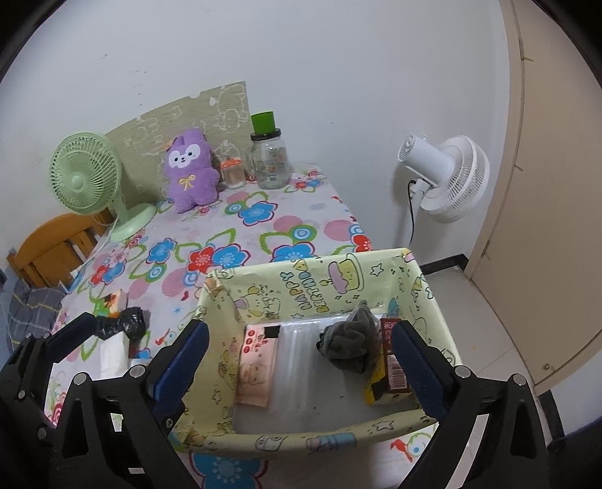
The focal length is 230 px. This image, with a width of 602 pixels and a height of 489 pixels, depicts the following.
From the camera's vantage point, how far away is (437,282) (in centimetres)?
115.6

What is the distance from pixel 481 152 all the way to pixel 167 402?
753 mm

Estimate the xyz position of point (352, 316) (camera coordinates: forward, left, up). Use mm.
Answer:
(212, -50, -55)

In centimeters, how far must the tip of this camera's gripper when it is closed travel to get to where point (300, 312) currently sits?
11.7

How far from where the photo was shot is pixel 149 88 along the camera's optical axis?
0.405m

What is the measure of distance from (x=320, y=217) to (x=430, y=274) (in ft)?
3.522

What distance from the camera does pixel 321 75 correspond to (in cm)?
48.8

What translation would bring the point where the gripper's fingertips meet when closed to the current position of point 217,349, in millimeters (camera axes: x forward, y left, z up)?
(56, 74, -44)

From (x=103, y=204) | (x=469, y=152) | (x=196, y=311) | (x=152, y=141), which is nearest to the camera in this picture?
(x=196, y=311)

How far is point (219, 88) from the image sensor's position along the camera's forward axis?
0.468 metres

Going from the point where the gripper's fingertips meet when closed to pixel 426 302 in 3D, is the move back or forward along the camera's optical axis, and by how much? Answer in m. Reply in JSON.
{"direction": "forward", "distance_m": 0.034}

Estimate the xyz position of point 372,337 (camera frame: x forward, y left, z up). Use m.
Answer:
(0.185, -0.063, -0.069)

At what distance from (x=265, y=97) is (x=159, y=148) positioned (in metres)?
0.337

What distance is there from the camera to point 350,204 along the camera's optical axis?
0.782 m

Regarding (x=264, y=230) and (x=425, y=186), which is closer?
(x=264, y=230)

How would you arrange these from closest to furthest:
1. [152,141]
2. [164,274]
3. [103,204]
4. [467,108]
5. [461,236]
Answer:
[164,274] → [103,204] → [152,141] → [467,108] → [461,236]

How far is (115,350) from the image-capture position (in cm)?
21.6

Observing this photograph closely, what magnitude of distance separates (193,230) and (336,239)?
299 millimetres

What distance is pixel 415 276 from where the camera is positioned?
183mm

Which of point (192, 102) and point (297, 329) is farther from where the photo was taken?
point (192, 102)

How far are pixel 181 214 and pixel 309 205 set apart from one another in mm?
324

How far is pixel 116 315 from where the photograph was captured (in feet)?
0.930

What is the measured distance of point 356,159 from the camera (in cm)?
67.7

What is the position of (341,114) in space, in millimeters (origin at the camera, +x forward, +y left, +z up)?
(575, -124, 416)

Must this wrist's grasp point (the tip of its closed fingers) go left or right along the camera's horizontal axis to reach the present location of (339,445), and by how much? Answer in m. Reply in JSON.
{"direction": "right", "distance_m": 0.021}
